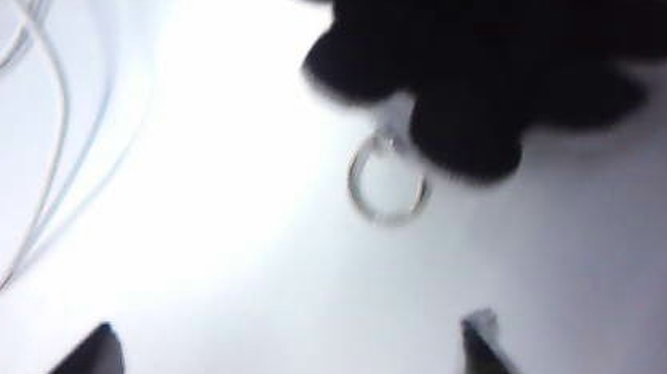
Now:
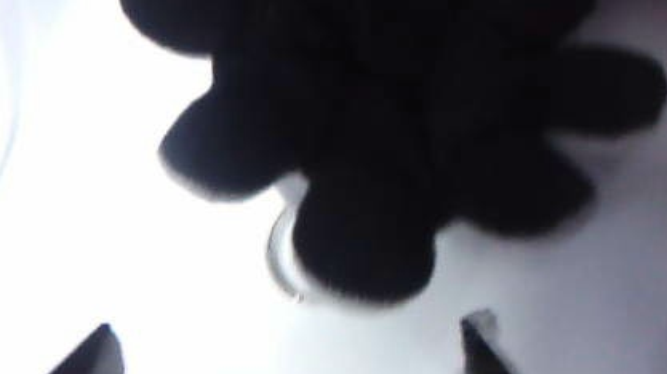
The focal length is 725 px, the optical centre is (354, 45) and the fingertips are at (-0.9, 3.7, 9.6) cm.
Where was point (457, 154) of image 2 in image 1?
[535, 74]
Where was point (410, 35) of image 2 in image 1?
out of view
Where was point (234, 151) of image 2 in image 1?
[361, 69]
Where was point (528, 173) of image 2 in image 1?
[594, 85]
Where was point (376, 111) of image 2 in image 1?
[467, 43]
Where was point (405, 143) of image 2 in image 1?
[492, 66]
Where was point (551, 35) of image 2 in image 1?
out of view
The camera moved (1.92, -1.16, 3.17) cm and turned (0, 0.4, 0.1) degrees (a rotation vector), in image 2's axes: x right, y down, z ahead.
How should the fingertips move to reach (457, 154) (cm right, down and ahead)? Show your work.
Same point in image 1: (535, 74)
Lens distortion: small
Corrected for the turn = (535, 74) rotated by (0, -0.4, -0.1) degrees = (530, 74)
Parallax in y = 74 - 154 = -80 px
Pixels from centre = 74 - 45 = 29 px
Depth = (focal length * move down - pixels from centre * move ahead) / parallax = (725 * (-1.16) - 29 * 3.17) / (-80) = (-841 - 91.93) / (-80) = -932.93 / (-80) = 11.7 cm
Right of the camera = (x - centre x) * depth / focal length = (457 - 354) * 11.7 / 725 = 1.7 cm
Down from the camera = (y - centre y) * depth / focal length = (154 - 45) * 11.7 / 725 = 1.8 cm
Offset = (right, down, depth) - fingertips = (1.7, 1.8, 11.7) - (-0.9, 3.7, 9.6) = (2.6, -1.9, 2.1) cm
Would the fingertips close on that exact spot? no
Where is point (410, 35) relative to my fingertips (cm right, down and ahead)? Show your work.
Same point in image 1: out of view, so can't triangulate
Estimated depth ≈ 13.2 cm
Right of the camera = (x - centre x) * depth / focal length = (410 - 354) * 13.2 / 725 = 1.0 cm
Down from the camera = (y - centre y) * depth / focal length = (35 - 45) * 13.2 / 725 = -0.2 cm
Offset = (right, down, depth) - fingertips = (1.0, -0.2, 13.2) - (-0.9, 3.7, 9.6) = (1.9, -3.9, 3.6) cm
Would the fingertips close on that exact spot? no
